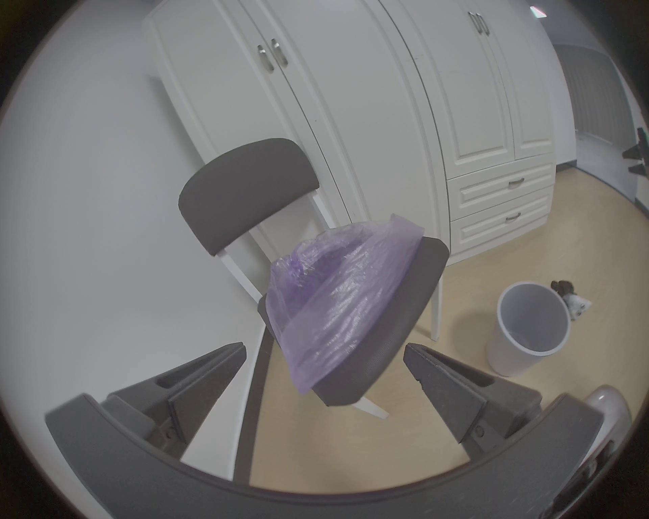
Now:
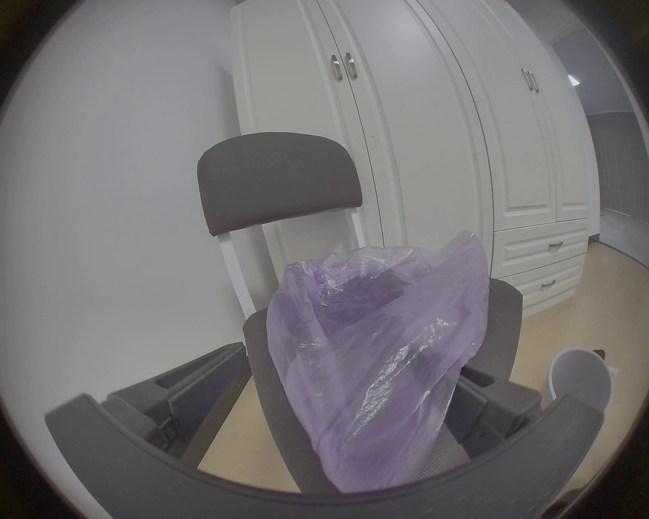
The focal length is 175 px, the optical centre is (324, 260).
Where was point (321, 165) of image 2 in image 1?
[276, 167]
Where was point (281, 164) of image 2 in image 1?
[243, 181]
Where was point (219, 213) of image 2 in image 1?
[210, 236]
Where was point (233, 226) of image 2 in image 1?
[225, 243]
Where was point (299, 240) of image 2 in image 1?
[277, 226]
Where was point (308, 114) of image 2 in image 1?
[251, 113]
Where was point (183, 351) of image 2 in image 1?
[216, 341]
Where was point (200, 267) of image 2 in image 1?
[205, 272]
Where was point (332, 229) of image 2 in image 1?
[301, 210]
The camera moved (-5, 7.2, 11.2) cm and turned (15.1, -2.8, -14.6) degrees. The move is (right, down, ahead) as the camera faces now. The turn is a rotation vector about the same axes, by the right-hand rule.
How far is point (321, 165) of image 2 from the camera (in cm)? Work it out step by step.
Match in image 1: (276, 167)
Lens distortion: too large to triangulate
Estimated depth ≈ 39.1 cm
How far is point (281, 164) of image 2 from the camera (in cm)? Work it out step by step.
Match in image 1: (243, 181)
Lens distortion: too large to triangulate
Estimated depth ≈ 33.8 cm
